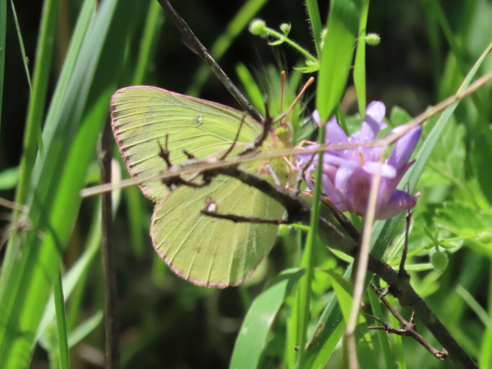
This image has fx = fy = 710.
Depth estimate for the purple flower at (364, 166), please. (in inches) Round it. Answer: The camera is 4 inches from the purple flower at (364, 166).
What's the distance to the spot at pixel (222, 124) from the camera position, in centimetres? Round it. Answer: Estimated at 16 centimetres.
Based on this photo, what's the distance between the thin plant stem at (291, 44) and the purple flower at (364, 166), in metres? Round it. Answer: About 0.03 metres, straight-line.
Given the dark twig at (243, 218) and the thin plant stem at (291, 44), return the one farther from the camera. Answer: The more distant is the thin plant stem.
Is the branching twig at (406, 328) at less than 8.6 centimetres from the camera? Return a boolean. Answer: false
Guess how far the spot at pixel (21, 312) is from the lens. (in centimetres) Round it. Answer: The spot at pixel (21, 312) sits about 11 centimetres away.
